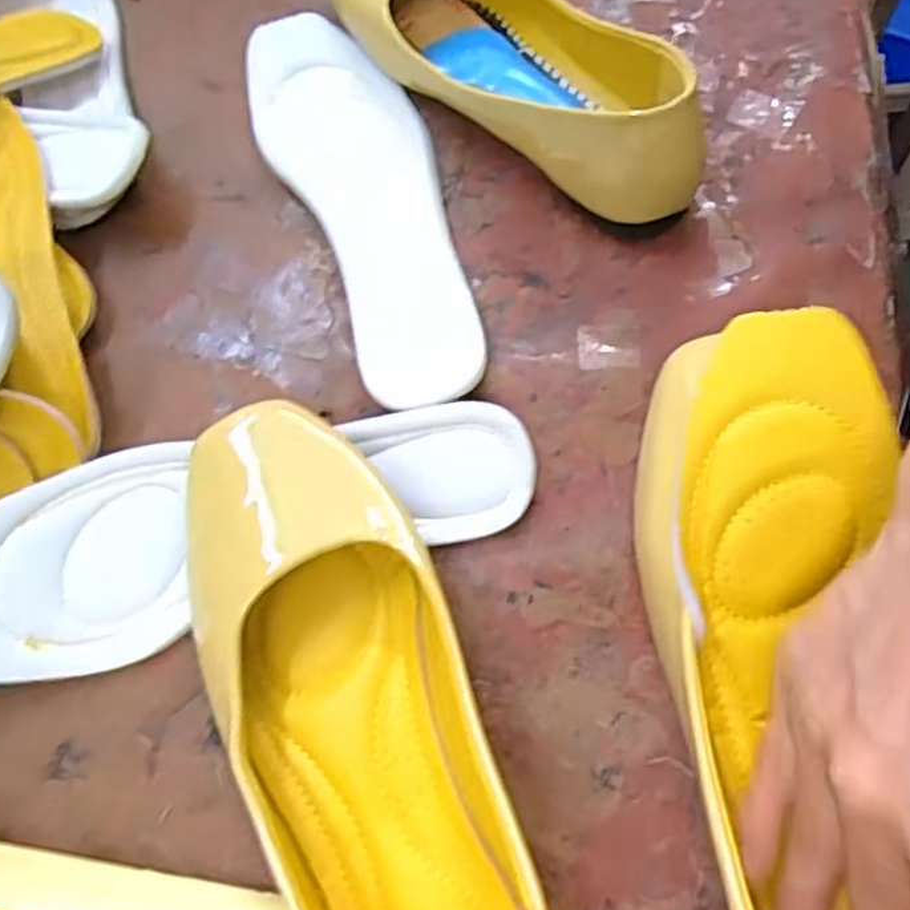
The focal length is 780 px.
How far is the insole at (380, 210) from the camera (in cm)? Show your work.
Opposite edges: (288, 15), (458, 400)
Physical span ≈ 20.1 cm
Span in the image = √((458 - 288)² + (400 - 15)²) = 421 px
Depth = focal length · physical span / span in the image = 780 · 20.1 / 421 = 37.2 cm
